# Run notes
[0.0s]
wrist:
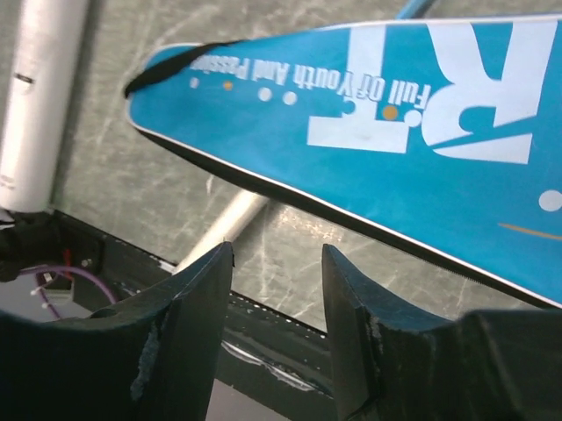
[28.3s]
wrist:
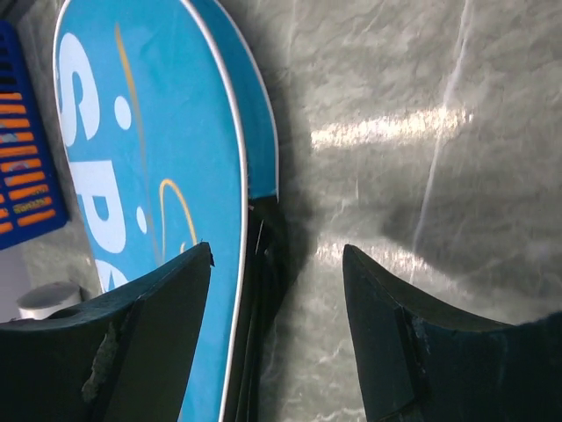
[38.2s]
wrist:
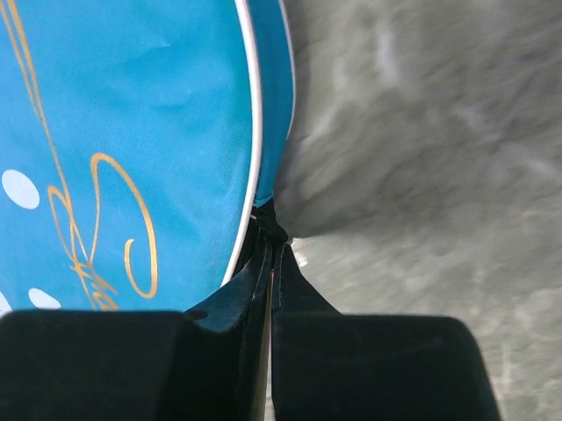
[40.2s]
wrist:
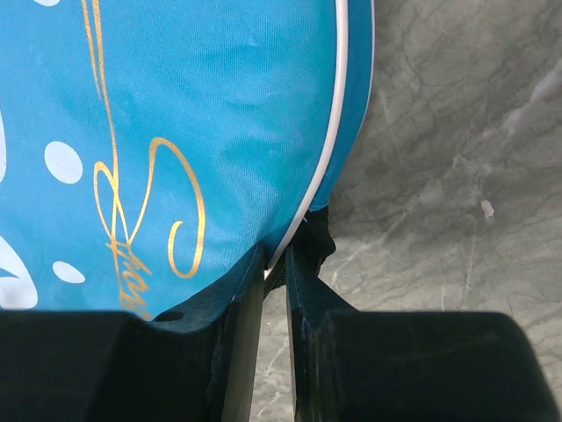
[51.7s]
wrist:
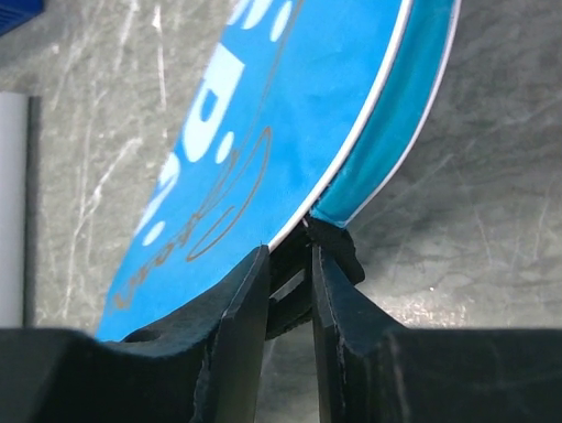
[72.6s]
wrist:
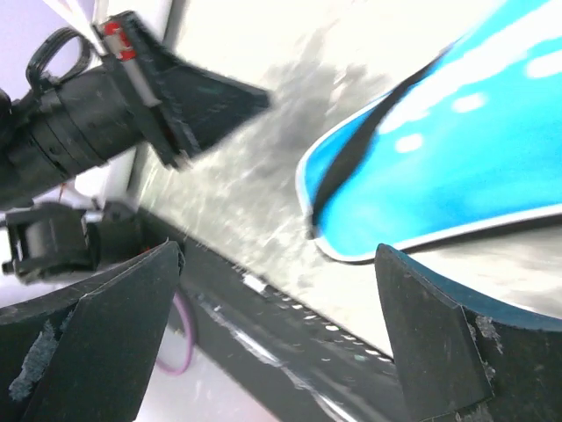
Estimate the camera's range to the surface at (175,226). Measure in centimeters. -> 43.7 centimetres
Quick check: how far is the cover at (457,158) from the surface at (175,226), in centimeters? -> 34.4 centimetres
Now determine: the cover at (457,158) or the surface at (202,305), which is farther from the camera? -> the surface at (202,305)
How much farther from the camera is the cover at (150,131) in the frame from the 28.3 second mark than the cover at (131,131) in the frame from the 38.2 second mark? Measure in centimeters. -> 6.3 centimetres
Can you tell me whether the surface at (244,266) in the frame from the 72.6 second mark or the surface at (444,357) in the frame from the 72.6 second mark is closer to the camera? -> the surface at (444,357) in the frame from the 72.6 second mark
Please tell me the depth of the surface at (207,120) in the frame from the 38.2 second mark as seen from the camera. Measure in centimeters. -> 13.1 centimetres
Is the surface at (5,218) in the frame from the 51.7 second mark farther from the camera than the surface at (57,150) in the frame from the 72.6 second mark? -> yes
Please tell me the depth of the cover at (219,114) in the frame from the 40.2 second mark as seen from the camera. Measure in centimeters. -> 13.2 centimetres
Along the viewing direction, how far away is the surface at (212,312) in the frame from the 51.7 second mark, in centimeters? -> 9.0 centimetres
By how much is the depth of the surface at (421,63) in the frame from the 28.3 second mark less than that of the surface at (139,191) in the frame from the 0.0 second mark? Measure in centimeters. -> 32.7 centimetres
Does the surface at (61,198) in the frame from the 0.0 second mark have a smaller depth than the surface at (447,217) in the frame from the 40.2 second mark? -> no
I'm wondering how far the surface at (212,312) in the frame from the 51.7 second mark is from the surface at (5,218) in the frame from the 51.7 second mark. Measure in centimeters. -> 53.4 centimetres
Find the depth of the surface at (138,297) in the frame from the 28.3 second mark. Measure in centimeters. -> 8.7 centimetres
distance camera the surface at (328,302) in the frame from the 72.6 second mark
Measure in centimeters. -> 29.8 centimetres
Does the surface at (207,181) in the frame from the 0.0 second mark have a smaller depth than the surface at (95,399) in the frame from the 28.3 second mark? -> no
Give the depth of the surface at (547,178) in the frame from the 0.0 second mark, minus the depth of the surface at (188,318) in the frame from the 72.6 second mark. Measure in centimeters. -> -15.8 centimetres
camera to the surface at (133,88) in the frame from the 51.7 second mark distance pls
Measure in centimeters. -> 42.5 centimetres
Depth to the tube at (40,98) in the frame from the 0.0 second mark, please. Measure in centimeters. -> 44.3 centimetres
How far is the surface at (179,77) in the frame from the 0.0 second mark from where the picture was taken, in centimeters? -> 34.4 centimetres
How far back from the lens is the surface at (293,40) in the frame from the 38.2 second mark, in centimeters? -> 11.6 centimetres
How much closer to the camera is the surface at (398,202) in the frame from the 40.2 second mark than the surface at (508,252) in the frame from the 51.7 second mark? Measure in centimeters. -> 10.5 centimetres
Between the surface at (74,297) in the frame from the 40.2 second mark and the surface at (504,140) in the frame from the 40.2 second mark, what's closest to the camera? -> the surface at (504,140) in the frame from the 40.2 second mark
